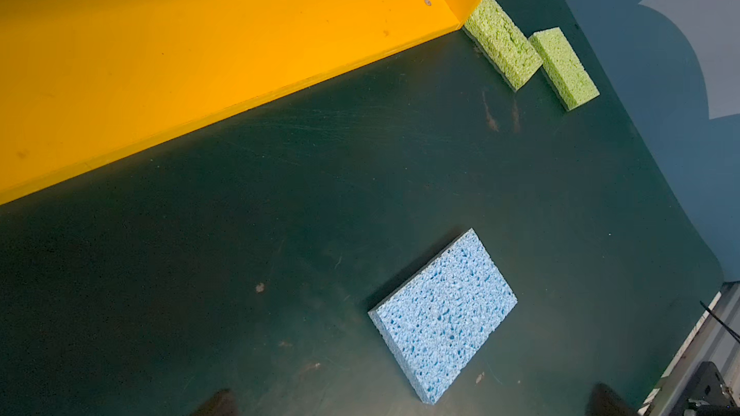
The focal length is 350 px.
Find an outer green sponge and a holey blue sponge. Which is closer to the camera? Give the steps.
Outer green sponge: at (565, 72), depth ~ 48.2 cm
Holey blue sponge: at (438, 317), depth ~ 27.1 cm
Depths: 27.1 < 48.2
Answer: holey blue sponge
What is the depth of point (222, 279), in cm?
22.5
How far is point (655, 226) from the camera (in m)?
0.51
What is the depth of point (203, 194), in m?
0.23
